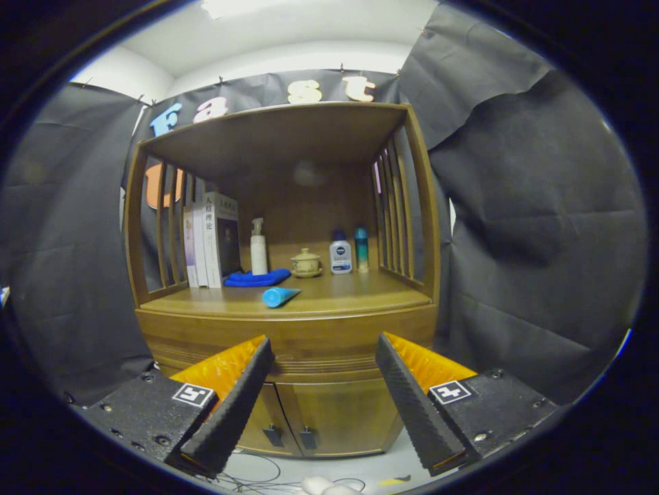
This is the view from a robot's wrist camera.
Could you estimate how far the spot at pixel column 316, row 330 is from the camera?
11.5 inches from the camera.
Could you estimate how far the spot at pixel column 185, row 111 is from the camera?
35.1 inches from the camera.
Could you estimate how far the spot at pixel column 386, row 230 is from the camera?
21.5 inches from the camera.
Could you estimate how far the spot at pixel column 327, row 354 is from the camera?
11.5 inches from the camera.
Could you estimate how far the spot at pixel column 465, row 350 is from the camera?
27.6 inches from the camera.
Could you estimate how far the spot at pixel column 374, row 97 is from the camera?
40.0 inches from the camera.
